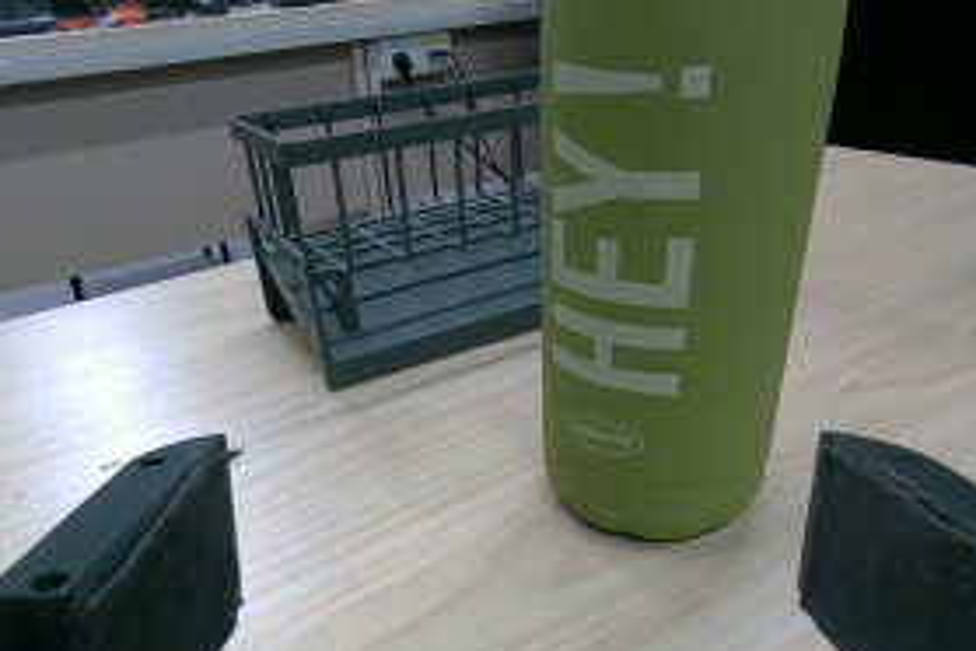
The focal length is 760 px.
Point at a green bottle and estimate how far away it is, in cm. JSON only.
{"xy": [690, 82], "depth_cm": 16.0}
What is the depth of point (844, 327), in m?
0.353
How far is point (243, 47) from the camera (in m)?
1.433
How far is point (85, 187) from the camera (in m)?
1.433
